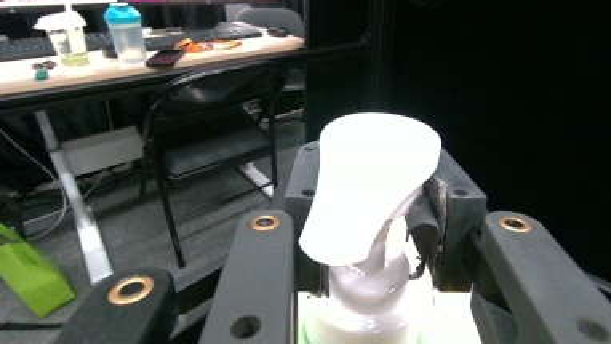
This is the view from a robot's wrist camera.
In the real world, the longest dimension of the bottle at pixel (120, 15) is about 15.8 centimetres.
